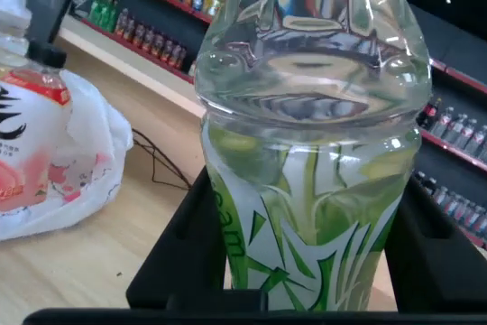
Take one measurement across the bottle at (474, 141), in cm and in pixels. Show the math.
Physical span ~ 18.3 cm
Opposite edges: (469, 153), (484, 125)
Span in pixels = sqrt((484 - 469)**2 + (153 - 125)**2) = 32 px
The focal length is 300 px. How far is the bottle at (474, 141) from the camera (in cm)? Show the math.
Distance = focal length * physical span / span in pixels = 300 * 18.3 / 32 = 171.6 cm
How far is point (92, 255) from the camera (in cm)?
37.6
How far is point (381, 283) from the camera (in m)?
0.619
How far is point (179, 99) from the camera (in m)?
0.559
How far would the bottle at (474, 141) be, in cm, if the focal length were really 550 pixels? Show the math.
Distance = focal length * physical span / span in pixels = 550 * 18.3 / 32 = 314.5 cm
